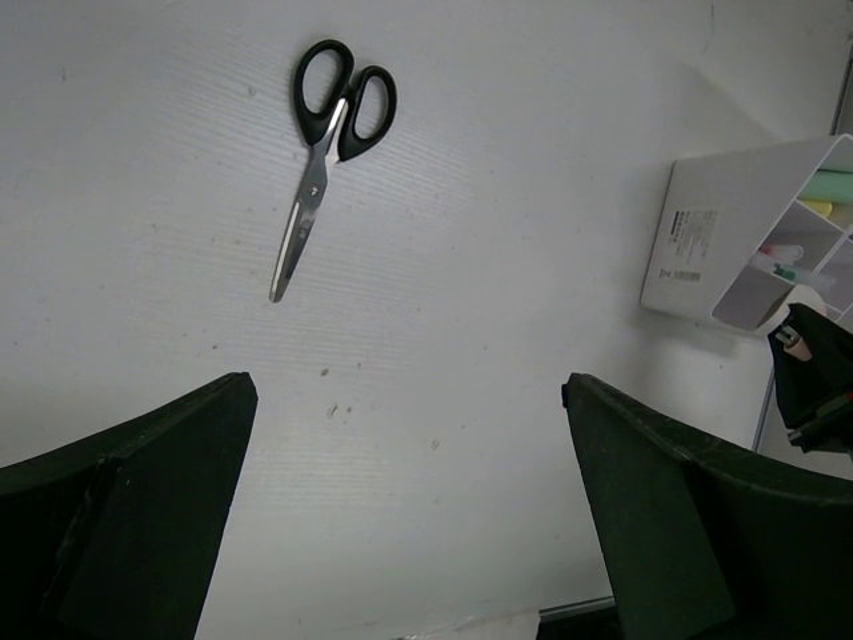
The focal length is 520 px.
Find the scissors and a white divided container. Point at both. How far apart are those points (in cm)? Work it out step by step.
Scissors: pixel (336, 119), depth: about 31.5 cm
White divided container: pixel (733, 203), depth: about 42.4 cm
Gap across the image: about 30.7 cm
Depth gap = 42.4 - 31.5 = 10.9 cm
Total distance = sqrt(gap across the image^2 + depth gap^2) = sqrt(30.7^2 + 10.9^2) = 32.6 cm
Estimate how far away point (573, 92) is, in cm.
40.9
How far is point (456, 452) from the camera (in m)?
0.41
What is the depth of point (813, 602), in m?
0.06
